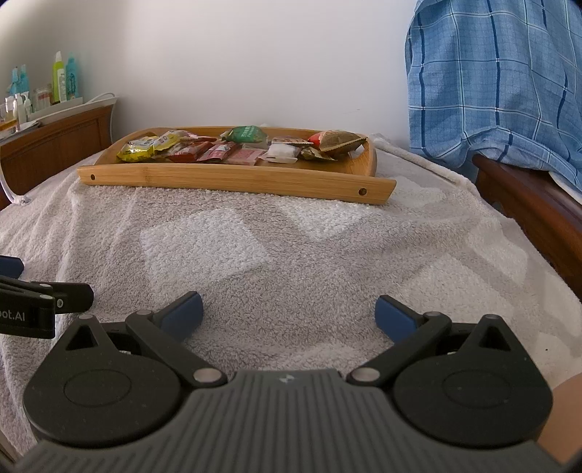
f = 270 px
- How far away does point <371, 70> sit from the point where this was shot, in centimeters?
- 54.1 cm.
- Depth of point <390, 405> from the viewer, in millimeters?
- 45 mm.
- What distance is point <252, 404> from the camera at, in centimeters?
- 4.7 cm.
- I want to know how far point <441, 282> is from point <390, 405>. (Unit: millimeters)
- 151 mm.
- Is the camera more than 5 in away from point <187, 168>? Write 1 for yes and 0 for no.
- 1
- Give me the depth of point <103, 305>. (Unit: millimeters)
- 141 mm.
